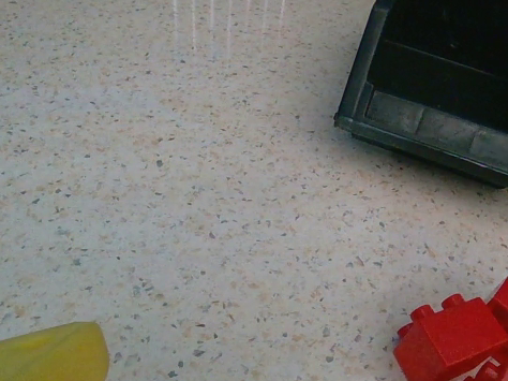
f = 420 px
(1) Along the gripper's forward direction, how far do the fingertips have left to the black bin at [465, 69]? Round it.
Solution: Approx. 12 inches
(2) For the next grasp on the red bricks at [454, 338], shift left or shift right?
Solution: Right
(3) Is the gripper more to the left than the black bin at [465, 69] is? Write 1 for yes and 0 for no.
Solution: 1
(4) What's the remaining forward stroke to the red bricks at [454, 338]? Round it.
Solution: Approx. 2 inches
